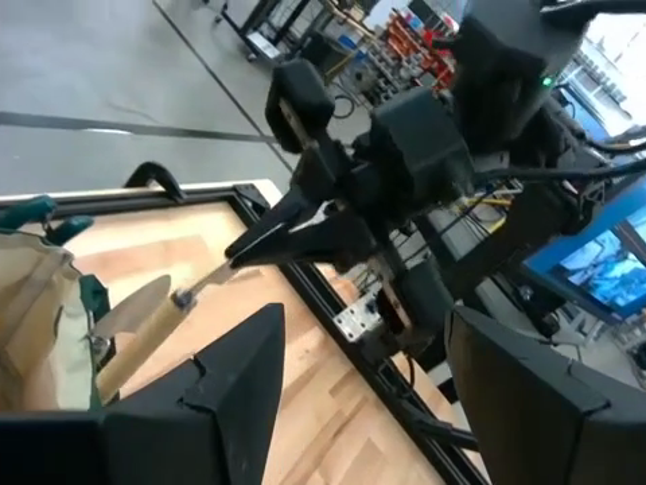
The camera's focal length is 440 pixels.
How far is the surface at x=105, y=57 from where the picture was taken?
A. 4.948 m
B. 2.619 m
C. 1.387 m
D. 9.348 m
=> B. 2.619 m
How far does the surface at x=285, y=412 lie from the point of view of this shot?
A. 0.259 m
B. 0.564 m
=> B. 0.564 m
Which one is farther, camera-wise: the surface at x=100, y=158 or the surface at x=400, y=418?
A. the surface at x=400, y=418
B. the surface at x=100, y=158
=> B. the surface at x=100, y=158
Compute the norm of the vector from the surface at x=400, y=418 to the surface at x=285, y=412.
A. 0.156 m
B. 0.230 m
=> B. 0.230 m
